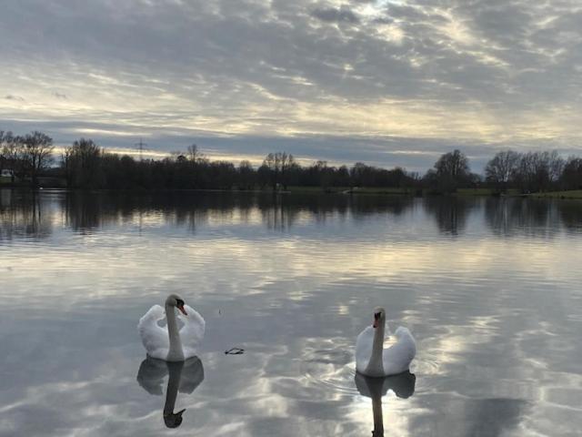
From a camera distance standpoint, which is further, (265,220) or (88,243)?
(265,220)

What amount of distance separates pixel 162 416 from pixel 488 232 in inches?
1046

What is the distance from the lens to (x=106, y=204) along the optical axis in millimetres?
54656

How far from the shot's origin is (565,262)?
1889cm

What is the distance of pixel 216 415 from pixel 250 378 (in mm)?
1148

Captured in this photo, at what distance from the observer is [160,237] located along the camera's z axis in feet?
81.1

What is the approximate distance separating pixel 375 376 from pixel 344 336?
6.87 feet

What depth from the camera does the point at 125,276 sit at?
48.8ft

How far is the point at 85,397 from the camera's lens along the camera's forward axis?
695 centimetres

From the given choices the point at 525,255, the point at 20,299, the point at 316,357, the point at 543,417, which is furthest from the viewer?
the point at 525,255

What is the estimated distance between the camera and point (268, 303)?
1205cm

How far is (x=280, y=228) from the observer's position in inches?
1203

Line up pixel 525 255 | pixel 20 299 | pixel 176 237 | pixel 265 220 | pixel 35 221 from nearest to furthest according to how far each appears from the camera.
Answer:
1. pixel 20 299
2. pixel 525 255
3. pixel 176 237
4. pixel 35 221
5. pixel 265 220

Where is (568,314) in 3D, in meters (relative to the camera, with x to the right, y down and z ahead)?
(5.75, 1.98, 11.57)

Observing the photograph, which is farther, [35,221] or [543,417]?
[35,221]

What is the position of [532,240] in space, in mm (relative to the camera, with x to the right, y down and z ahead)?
(11205, 1034, 25953)

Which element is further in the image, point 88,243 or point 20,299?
point 88,243

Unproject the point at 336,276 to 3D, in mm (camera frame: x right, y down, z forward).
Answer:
(1277, 1605, 15547)

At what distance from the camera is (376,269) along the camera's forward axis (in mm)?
16984

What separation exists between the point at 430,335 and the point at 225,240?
1479cm

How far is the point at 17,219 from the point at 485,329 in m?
28.7

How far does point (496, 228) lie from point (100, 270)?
25.0 metres

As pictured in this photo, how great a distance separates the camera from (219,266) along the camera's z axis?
16.8 meters
